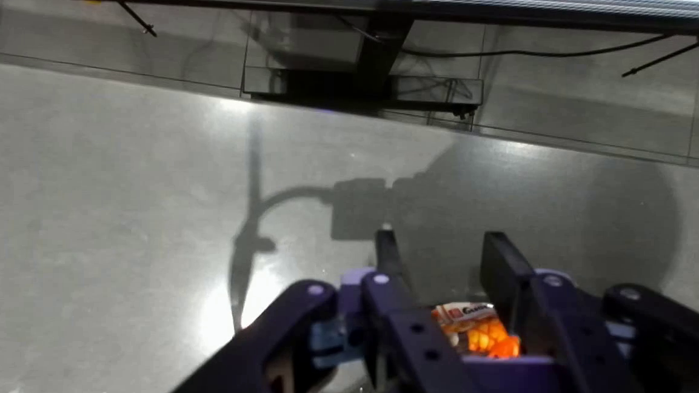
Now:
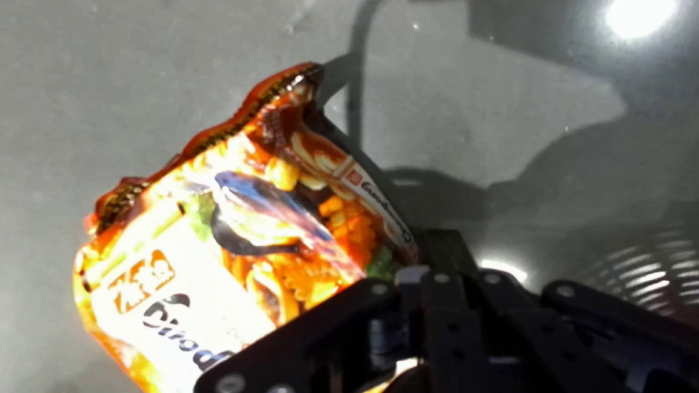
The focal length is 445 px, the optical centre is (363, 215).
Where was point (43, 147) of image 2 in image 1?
out of view
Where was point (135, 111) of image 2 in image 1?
out of view
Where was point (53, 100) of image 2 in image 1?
out of view
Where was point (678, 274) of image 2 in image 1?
out of view
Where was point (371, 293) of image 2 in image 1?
on the gripper
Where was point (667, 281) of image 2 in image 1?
out of view
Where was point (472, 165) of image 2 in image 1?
out of view
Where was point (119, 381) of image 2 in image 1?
out of view
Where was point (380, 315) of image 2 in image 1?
on the gripper
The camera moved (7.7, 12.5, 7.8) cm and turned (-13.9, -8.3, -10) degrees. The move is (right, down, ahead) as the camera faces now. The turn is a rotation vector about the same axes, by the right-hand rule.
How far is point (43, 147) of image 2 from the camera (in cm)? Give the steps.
Same point in image 1: out of view, so can't triangulate
Depth: about 20.2 cm
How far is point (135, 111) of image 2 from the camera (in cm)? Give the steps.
Same point in image 1: out of view, so can't triangulate
Depth: about 19.3 cm
